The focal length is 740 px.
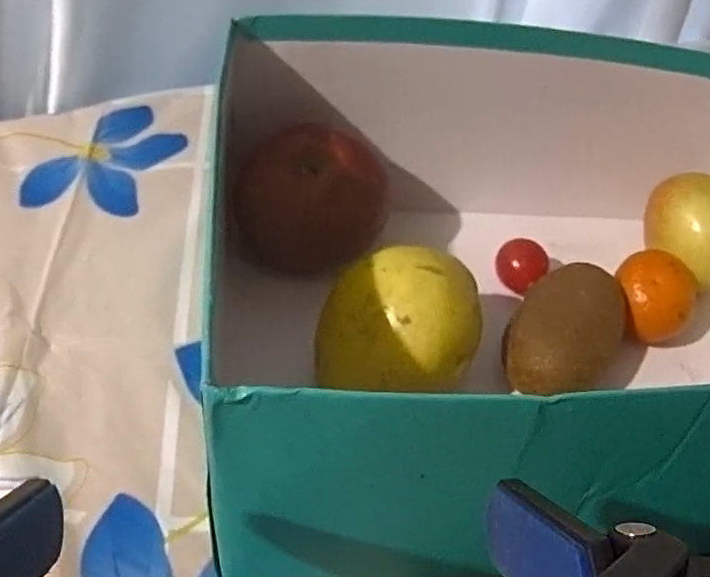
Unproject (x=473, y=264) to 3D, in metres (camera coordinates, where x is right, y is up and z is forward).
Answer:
(0.058, 0.012, 0.360)

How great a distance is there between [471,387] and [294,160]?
120mm

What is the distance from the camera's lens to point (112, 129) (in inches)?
16.61

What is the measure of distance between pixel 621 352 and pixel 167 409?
20.2cm

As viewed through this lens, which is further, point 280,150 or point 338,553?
point 280,150

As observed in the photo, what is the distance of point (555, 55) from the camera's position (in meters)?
0.33

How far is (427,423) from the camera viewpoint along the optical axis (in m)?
0.17

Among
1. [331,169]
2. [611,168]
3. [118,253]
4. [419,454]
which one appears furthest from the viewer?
[611,168]

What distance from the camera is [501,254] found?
342 millimetres

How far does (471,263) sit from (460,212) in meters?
0.04

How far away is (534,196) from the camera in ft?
1.26

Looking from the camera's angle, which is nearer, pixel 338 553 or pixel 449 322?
pixel 338 553

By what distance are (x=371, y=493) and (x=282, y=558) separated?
0.05 m

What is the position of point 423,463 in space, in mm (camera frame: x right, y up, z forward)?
(17, -42, 178)

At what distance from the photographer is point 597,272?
0.31 m

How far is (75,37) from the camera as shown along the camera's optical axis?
40.7 centimetres

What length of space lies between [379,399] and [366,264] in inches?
4.66

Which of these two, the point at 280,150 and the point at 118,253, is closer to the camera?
the point at 280,150

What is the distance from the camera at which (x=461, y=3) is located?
51.1 cm

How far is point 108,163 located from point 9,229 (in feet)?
0.24

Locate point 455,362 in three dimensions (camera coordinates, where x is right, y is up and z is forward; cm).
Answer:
(3.6, -2.6, 26.4)

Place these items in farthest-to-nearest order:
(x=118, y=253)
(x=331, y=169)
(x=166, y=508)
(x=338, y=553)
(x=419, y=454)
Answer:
(x=118, y=253)
(x=331, y=169)
(x=166, y=508)
(x=338, y=553)
(x=419, y=454)

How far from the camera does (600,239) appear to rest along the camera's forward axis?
0.39m
